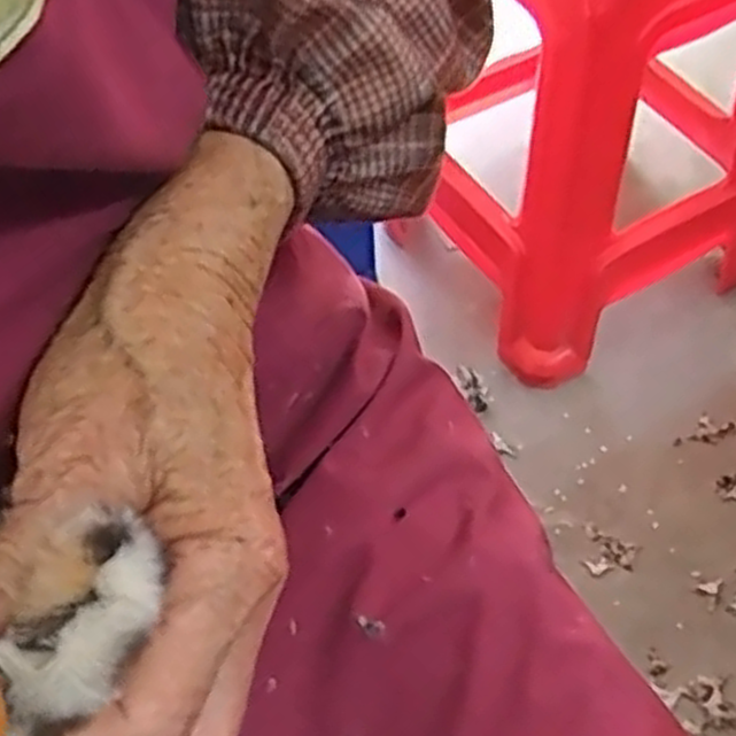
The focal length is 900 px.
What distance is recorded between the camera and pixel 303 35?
0.26 m

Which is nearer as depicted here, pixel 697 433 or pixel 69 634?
pixel 69 634

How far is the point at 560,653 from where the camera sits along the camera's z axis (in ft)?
0.96

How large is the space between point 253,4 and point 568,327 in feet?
2.89

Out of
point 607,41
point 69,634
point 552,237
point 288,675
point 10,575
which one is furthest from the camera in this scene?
point 552,237

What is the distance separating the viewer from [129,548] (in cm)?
18.9

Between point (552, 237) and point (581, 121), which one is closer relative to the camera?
point (581, 121)

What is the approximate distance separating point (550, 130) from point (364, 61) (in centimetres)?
73.1

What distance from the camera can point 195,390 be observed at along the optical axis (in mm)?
219

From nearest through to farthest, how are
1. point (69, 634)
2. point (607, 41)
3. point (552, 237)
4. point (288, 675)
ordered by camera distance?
point (69, 634)
point (288, 675)
point (607, 41)
point (552, 237)

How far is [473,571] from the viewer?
12.03 inches

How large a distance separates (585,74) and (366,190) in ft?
2.17

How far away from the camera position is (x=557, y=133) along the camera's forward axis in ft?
3.13

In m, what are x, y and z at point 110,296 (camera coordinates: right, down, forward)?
(-0.060, -0.015, 0.225)

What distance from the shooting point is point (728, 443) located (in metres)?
1.06

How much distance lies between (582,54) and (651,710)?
729mm

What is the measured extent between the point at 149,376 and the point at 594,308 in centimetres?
93.9

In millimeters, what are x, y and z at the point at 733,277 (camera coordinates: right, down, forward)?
(492, -119, 1216)

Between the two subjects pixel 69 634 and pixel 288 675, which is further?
pixel 288 675

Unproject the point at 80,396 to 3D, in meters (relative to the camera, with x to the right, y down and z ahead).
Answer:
(-0.065, 0.008, 0.213)

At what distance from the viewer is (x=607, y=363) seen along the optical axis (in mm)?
1131

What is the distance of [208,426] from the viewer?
0.22 m

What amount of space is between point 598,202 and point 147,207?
81.6 centimetres
